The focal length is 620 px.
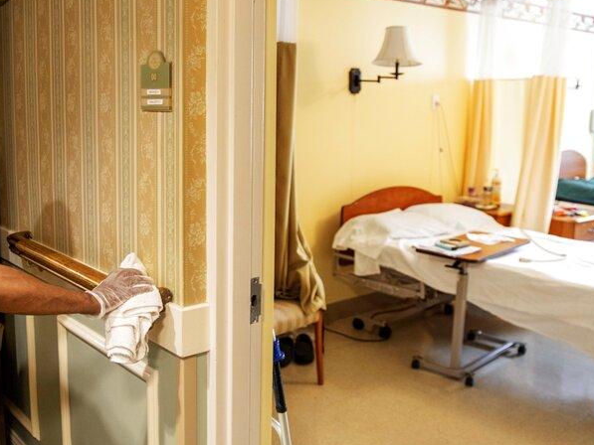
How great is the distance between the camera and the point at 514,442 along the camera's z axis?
3021 millimetres

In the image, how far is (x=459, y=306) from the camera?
360 centimetres

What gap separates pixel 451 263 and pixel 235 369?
2273mm

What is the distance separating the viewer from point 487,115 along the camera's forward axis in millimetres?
5076

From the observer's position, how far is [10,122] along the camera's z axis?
2.43m

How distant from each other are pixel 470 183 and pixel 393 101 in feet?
3.72

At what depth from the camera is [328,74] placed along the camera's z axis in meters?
4.12

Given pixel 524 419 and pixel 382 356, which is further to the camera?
pixel 382 356

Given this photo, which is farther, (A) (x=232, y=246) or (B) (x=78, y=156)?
(B) (x=78, y=156)

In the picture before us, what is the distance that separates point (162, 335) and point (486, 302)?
238 cm

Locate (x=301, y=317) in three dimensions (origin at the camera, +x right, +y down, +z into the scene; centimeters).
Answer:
(2, 49, 329)

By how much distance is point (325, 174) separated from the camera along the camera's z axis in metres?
4.25

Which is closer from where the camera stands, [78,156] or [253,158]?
[253,158]

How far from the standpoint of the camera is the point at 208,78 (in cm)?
147

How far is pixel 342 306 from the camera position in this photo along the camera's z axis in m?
4.52

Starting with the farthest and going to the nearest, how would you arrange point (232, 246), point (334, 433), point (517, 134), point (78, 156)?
point (517, 134) → point (334, 433) → point (78, 156) → point (232, 246)

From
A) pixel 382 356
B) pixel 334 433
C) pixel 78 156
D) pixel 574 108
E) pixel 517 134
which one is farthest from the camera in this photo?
pixel 574 108

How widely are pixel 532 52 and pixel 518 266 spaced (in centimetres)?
305

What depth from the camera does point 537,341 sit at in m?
4.31

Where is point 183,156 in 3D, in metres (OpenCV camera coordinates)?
(-0.28, -0.16, 1.49)

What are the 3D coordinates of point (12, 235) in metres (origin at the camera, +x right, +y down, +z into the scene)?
(-1.09, 0.05, 2.31)

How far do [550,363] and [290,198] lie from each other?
194 centimetres

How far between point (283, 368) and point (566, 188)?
400 centimetres
